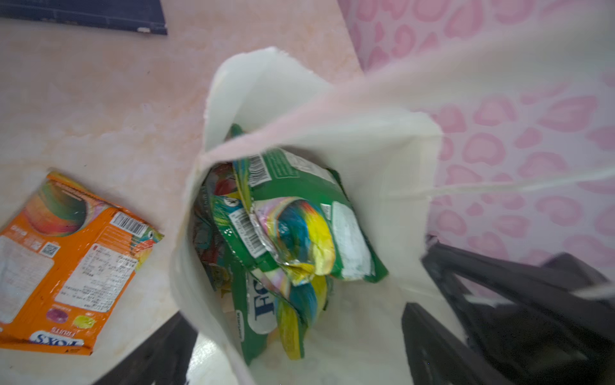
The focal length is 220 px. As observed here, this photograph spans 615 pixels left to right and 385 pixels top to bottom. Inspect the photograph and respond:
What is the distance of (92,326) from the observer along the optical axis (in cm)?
23.6

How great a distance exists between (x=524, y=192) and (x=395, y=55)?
387 mm

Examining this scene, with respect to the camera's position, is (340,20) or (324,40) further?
(340,20)

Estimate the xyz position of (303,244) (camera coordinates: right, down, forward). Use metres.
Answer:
(0.003, 0.034, 0.149)

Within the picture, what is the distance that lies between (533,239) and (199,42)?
0.728 m

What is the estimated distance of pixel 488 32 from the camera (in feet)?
1.249

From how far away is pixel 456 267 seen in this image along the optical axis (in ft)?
0.440

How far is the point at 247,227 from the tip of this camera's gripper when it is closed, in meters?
0.066

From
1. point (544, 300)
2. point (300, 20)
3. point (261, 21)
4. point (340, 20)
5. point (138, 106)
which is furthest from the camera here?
point (340, 20)

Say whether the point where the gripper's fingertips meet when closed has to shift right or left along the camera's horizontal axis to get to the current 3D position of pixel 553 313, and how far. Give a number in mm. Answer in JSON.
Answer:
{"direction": "right", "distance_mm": 129}

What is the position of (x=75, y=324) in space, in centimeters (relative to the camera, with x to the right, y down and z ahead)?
(-23.8, 13.2, 22.8)

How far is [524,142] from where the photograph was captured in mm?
403

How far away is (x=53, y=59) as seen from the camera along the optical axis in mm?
259

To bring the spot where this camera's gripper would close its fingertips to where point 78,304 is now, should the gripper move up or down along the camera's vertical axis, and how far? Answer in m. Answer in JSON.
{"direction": "down", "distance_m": 0.061}

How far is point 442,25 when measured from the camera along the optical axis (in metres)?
0.425

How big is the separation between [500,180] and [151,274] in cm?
65.5

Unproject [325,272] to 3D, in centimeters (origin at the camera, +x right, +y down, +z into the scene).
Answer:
(1.9, 5.4, 15.5)

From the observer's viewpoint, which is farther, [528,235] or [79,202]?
[528,235]

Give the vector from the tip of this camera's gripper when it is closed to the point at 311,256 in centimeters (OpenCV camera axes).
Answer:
(0.9, -0.9, 5.5)

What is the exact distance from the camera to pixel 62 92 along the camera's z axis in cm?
26.1

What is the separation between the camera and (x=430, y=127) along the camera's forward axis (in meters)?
0.151

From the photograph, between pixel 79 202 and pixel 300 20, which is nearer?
pixel 79 202

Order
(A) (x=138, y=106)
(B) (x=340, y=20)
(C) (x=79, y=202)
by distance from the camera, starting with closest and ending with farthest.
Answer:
(C) (x=79, y=202) < (A) (x=138, y=106) < (B) (x=340, y=20)

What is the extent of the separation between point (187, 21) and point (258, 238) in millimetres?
372

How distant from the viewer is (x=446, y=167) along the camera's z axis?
52.7 centimetres

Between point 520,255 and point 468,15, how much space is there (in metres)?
0.477

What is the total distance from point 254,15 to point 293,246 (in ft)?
1.395
